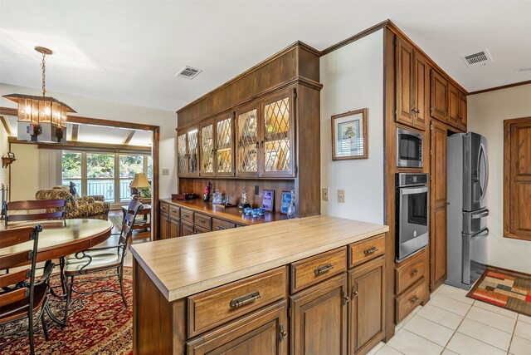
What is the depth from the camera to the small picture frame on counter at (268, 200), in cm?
294.3
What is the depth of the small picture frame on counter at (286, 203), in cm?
271.1
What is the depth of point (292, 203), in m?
2.456
